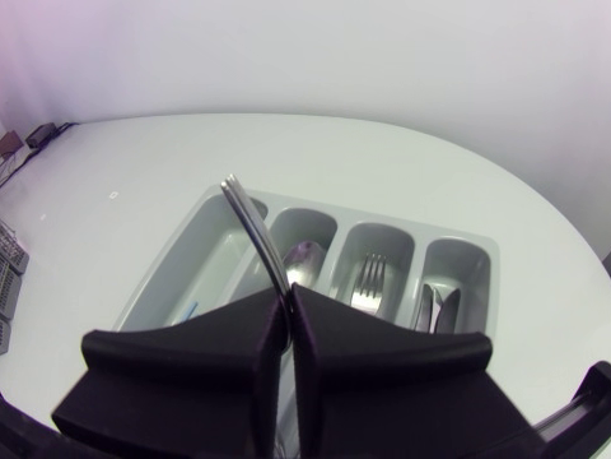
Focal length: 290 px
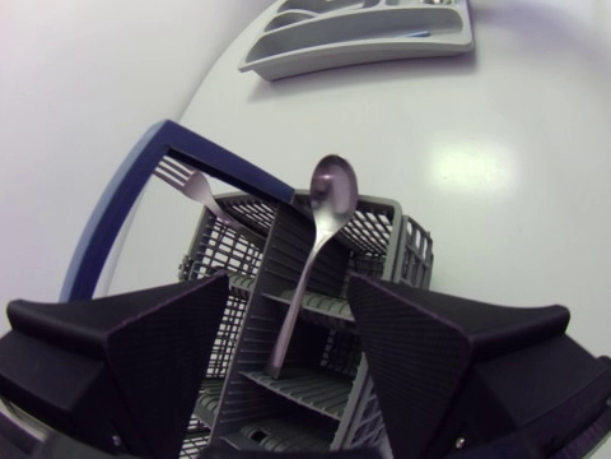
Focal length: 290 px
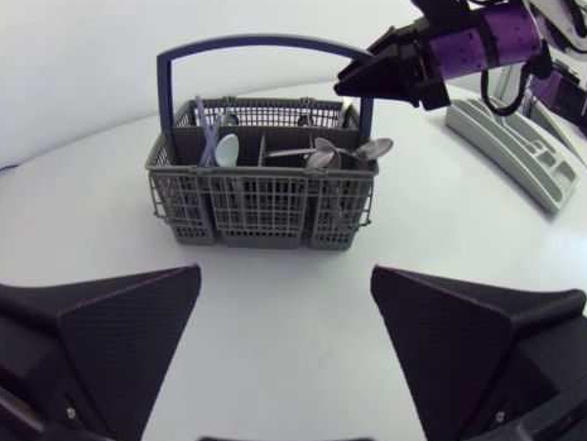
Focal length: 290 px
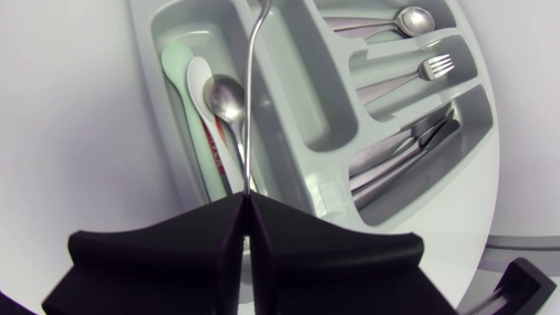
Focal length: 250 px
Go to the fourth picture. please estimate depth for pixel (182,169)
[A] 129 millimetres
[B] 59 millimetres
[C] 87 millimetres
[A]
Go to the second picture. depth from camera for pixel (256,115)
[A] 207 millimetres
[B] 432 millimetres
[B]
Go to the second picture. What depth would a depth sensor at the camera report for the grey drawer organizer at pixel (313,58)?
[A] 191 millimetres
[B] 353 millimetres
[B]
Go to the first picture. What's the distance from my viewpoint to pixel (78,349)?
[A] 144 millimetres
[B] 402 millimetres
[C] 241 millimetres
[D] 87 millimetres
[C]
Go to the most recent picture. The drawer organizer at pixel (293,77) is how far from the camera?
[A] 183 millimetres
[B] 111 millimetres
[A]
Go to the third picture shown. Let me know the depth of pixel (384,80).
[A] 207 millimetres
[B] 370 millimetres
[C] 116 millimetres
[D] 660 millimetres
[A]
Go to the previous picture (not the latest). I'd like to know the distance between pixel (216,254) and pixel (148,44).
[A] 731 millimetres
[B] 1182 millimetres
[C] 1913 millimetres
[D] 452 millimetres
[D]
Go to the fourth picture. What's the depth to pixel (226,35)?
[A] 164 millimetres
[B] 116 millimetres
[A]
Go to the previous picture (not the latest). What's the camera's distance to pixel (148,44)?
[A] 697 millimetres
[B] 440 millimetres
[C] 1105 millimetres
[B]
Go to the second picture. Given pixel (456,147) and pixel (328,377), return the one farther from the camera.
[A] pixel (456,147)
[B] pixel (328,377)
[A]
